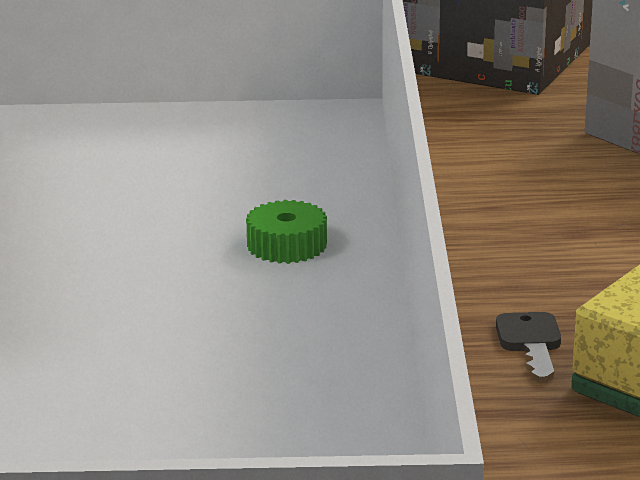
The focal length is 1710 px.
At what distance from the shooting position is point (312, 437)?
1.740 feet

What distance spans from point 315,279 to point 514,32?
0.209m

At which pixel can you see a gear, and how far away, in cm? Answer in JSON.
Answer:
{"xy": [286, 231], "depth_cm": 63.1}

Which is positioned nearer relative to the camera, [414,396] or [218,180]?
[414,396]

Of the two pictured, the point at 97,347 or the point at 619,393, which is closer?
the point at 619,393

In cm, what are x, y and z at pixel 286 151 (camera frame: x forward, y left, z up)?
(72.4, 1.4, 3.8)

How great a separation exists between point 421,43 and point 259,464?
0.438 meters

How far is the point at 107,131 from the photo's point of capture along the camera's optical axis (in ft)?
2.447

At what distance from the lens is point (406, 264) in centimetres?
61.0

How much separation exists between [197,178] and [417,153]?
176mm

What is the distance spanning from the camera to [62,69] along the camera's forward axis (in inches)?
30.21

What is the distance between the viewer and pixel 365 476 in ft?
1.285

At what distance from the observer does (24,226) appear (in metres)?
0.664

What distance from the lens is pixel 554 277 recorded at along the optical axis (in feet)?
2.059

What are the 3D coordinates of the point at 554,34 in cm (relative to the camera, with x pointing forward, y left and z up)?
(78.6, -10.8, 9.5)

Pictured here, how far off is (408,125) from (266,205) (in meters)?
0.088

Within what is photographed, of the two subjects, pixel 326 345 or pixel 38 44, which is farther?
pixel 38 44

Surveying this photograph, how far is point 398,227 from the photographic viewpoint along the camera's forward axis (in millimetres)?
659
